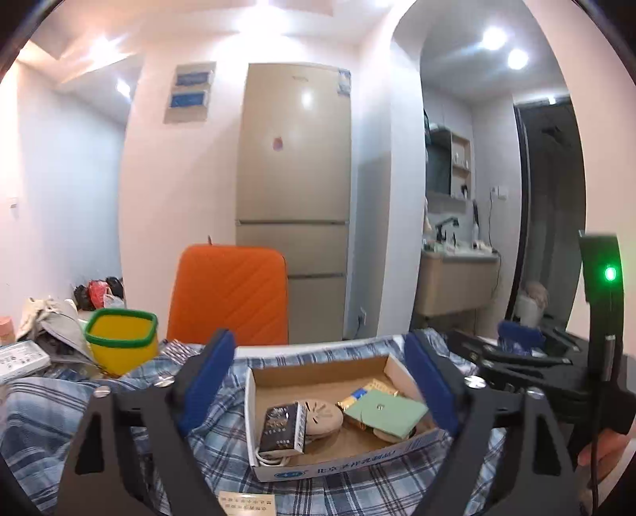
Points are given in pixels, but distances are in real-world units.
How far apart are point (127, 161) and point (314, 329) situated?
166.4 centimetres

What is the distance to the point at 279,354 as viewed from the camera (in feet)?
1.516

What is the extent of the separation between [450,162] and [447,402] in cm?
213.4

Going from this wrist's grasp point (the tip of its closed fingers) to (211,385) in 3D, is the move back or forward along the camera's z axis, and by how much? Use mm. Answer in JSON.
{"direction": "back", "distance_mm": 58}

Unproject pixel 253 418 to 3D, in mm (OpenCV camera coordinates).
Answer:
(-82, 197, 260)

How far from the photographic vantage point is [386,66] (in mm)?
1081

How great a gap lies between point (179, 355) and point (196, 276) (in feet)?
1.117

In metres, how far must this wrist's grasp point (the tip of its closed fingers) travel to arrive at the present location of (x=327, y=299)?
1.056

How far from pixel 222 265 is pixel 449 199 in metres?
1.894

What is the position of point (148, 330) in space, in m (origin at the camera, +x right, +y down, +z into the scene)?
(-0.274, 0.107, 0.319)

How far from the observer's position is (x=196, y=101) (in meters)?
1.226

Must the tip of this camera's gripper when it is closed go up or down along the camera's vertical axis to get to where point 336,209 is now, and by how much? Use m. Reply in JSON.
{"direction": "up", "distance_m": 0.289}

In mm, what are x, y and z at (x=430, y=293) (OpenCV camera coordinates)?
(717, 178, 1425)

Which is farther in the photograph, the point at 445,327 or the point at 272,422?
the point at 445,327

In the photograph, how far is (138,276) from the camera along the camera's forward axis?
138.5 centimetres

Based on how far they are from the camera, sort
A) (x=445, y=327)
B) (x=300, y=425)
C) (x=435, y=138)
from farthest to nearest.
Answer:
(x=445, y=327)
(x=435, y=138)
(x=300, y=425)

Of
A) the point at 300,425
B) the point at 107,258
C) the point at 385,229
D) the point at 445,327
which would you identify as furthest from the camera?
the point at 107,258

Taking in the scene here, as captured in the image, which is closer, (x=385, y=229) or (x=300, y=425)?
(x=300, y=425)

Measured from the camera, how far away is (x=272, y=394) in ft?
1.097

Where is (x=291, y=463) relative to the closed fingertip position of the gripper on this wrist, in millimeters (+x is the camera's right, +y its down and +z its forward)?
(-29, 193, 80)

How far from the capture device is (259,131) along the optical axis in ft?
3.085

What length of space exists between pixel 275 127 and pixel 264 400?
1038mm

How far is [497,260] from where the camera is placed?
153.2 cm

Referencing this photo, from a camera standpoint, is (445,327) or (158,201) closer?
(158,201)

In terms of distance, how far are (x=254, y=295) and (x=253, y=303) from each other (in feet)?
0.073

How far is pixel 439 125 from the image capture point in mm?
1650

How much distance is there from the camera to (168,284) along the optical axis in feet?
4.787
